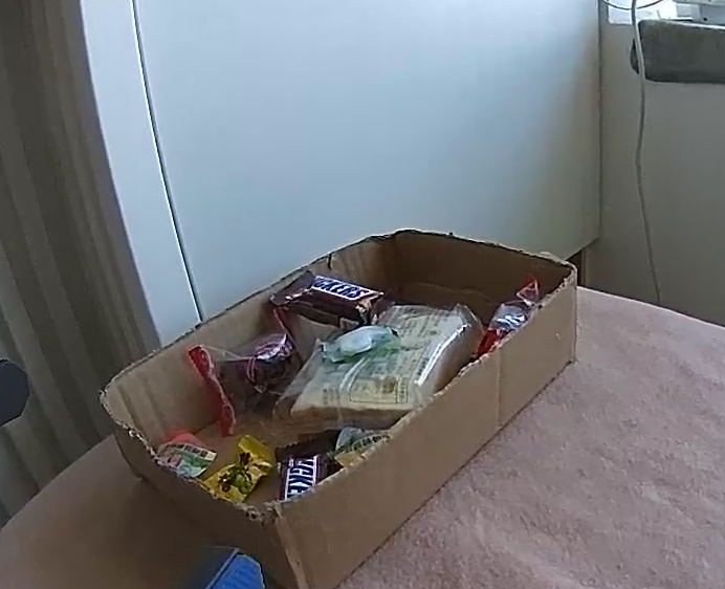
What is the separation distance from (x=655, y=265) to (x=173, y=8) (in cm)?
68.6

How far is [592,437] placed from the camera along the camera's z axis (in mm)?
324

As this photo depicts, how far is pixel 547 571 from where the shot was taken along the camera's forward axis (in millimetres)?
249

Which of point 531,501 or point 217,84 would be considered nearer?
point 531,501

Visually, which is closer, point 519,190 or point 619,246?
point 519,190

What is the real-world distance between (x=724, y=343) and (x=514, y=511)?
0.205 m

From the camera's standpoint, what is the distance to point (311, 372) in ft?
1.168

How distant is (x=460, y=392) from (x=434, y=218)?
0.357 metres

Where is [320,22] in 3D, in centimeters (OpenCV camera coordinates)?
(-4.2, -21.3, 47.9)

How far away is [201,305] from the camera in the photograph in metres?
0.466

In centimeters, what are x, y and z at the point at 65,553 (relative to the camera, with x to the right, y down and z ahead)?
(-16.9, 13.0, 30.5)

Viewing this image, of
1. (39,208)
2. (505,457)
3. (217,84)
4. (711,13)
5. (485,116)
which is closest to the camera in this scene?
(505,457)

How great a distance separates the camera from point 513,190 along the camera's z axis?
2.344 feet

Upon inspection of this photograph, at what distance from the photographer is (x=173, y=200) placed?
432 mm

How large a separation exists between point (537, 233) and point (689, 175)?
21.2cm

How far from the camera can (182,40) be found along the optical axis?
1.327 ft

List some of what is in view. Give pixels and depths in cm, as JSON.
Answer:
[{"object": "white panel", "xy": [356, 61], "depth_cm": 51.8}, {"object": "yellow candy", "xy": [241, 473], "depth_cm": 32.5}, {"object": "shallow cardboard box", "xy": [404, 491], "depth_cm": 28.3}]

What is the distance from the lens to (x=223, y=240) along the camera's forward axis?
47.0 centimetres
